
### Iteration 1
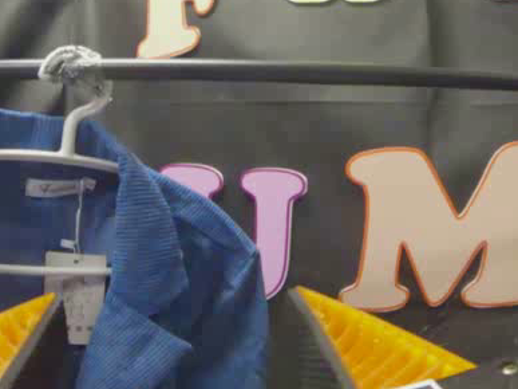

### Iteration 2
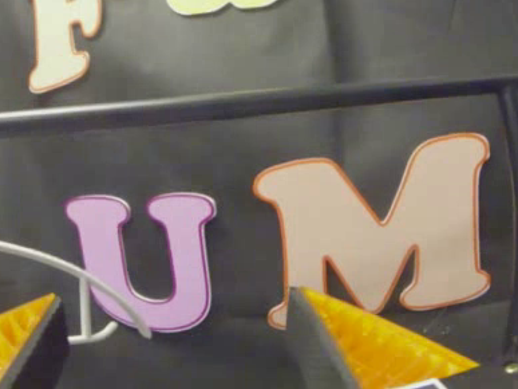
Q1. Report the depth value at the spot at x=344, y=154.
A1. 25.0 inches

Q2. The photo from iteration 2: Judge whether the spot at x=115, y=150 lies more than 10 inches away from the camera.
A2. yes

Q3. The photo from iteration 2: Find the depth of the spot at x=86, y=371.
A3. 29.2 inches

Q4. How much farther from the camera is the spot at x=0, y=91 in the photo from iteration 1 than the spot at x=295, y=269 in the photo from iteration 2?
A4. 4.8 inches

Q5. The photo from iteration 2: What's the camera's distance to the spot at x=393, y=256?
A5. 24.6 inches

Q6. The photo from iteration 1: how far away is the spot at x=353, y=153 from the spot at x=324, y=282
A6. 9.7 inches

